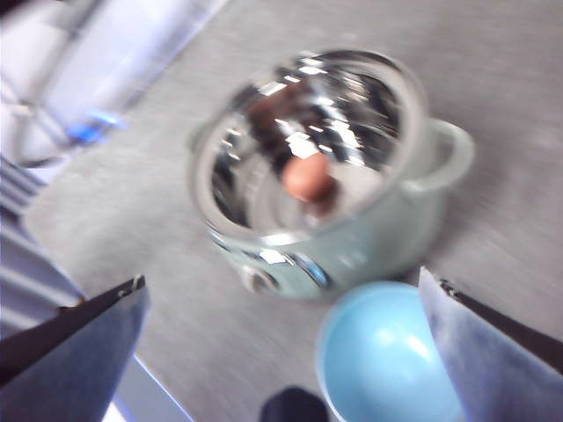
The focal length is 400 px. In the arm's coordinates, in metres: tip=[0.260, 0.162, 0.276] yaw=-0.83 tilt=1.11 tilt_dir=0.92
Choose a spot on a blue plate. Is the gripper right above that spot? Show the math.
Blue plate: at (380, 368)
Going straight down, the gripper lands: below the picture
Gap right in the picture ≈ -0.005 m
Gap up in the picture ≈ 0.056 m
Picture right, in the arm's axes = (cos(yaw), sin(yaw)) = (cos(-0.83), sin(-0.83)) = (0.675, -0.738)
Picture up, in the arm's axes = (-sin(yaw), cos(yaw)) = (0.738, 0.675)
Move = gap right * picture right + gap up * picture up = -0.005 * (0.675, -0.738) + 0.056 * (0.738, 0.675) = (0.038, 0.041) m
Target = tip + move = (0.260, 0.162) + (0.038, 0.041) = (0.298, 0.203) m
Length of the move = sqrt(0.038^2 + 0.041^2) = 0.056 m
Lined up (within 0.02 m)? 0.056 >= 0.02, so no
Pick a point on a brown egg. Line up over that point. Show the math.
Brown egg: at (308, 180)
Going straight down, the gripper lands: below the picture
Gap right in the picture ≈ -0.040 m
Gap up in the picture ≈ 0.223 m
Picture right, in the arm's axes = (cos(yaw), sin(yaw)) = (cos(-0.83), sin(-0.83)) = (0.675, -0.738)
Picture up, in the arm's axes = (-sin(yaw), cos(yaw)) = (0.738, 0.675)
Move = gap right * picture right + gap up * picture up = -0.040 * (0.675, -0.738) + 0.223 * (0.738, 0.675) = (0.138, 0.180) m
Target = tip + move = (0.260, 0.162) + (0.138, 0.180) = (0.398, 0.342) m
Length of the move = sqrt(0.138^2 + 0.180^2) = 0.227 m
Already lined up (within 0.02 m)? 0.227 >= 0.02, so no
